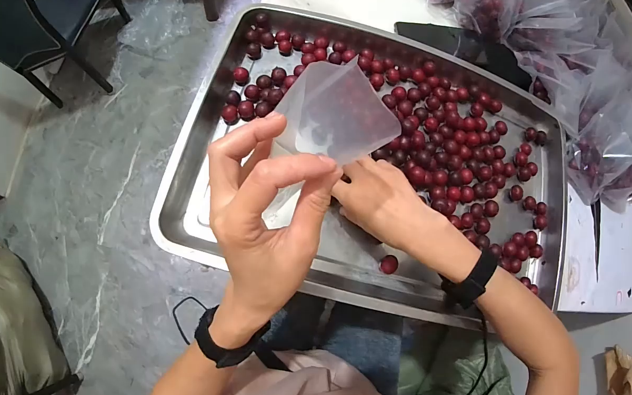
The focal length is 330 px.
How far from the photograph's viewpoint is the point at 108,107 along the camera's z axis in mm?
1320

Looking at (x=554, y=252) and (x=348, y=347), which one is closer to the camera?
(x=554, y=252)

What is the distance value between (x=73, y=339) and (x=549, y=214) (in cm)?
164.9

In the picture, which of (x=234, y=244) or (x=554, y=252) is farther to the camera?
(x=554, y=252)

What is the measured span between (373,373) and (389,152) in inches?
14.40

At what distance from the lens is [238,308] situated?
0.732ft

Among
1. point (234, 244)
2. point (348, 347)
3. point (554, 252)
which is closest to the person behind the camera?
point (234, 244)

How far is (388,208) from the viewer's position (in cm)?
32.0

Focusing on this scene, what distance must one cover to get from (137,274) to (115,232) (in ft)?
0.690

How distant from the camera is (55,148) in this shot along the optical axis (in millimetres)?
1193

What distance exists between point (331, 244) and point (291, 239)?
0.210 meters

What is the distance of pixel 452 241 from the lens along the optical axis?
294mm

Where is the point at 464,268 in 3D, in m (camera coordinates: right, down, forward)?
(0.145, 0.066, 0.287)

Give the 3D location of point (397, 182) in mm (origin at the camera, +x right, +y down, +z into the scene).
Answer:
(85, -16, 330)

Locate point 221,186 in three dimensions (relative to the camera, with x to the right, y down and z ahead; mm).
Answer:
(-59, -7, 196)

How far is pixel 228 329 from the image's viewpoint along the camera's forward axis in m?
0.232

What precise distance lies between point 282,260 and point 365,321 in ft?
1.218

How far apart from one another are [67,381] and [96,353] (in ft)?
0.780

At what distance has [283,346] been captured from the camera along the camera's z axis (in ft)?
1.692

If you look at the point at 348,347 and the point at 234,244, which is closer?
the point at 234,244

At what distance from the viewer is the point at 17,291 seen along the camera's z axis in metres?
0.787

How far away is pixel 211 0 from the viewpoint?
1443mm

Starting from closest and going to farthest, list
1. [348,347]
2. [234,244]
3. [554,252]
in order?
[234,244]
[554,252]
[348,347]
